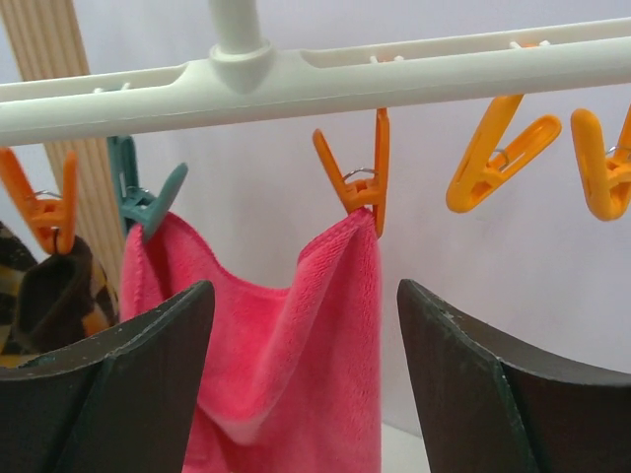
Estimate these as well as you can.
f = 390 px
Is the surface at x=452, y=347 at less than 2 inches from the camera?
[A] No
[B] Yes

[A] No

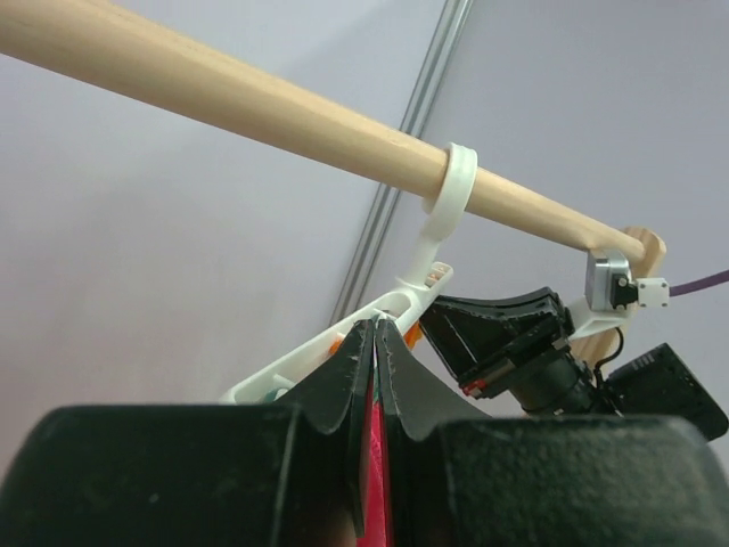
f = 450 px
Is the surface at x=269, y=284 at less than 40 inches from the camera?
[A] Yes
[B] No

[A] Yes

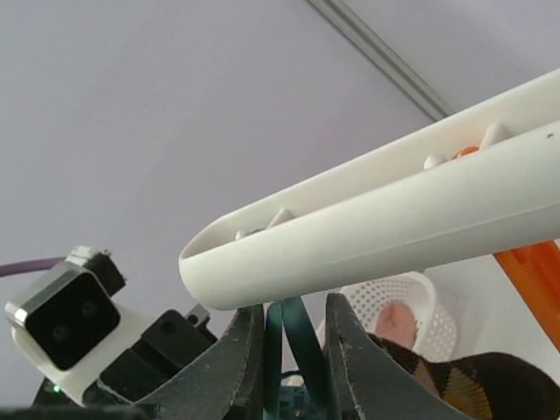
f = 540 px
Is the surface at x=294, y=272 at less than 8.4 inches from the camera?
[A] No
[B] Yes

[B] Yes

